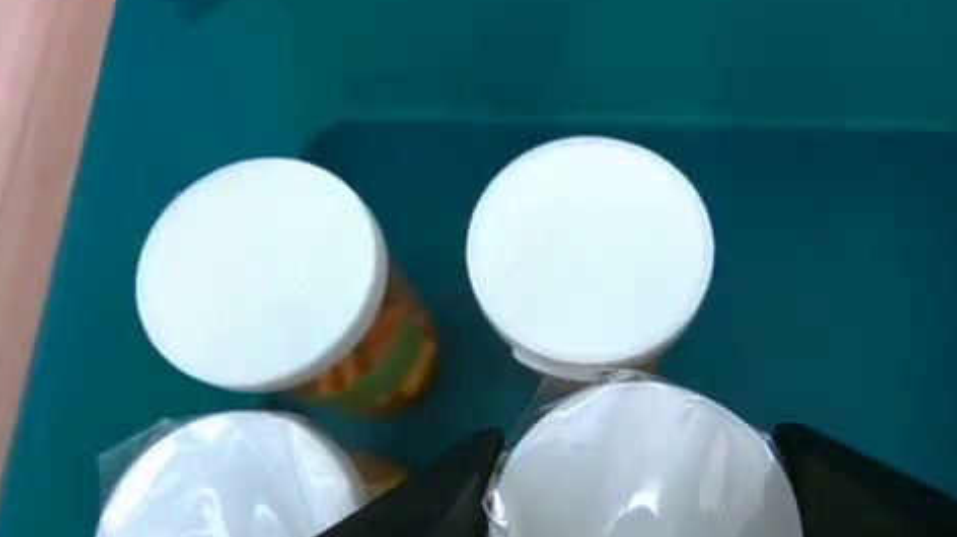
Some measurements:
To fit around the white cap at 266,260, the fingers should spread 45 millimetres.
The picture puts the white cap at 266,260 at a depth of 122 millimetres.
